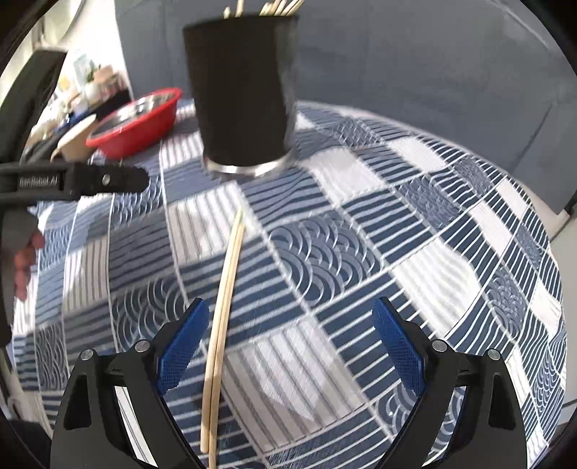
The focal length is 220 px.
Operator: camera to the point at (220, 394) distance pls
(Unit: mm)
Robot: about 109 mm
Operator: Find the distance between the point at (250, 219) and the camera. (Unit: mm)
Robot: about 188 mm
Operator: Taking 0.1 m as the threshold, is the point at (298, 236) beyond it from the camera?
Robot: yep
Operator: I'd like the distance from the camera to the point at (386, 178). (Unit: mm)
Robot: about 229 mm
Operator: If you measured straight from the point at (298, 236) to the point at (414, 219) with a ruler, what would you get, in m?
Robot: about 0.119 m
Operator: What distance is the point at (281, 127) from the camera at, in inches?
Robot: about 7.5 in
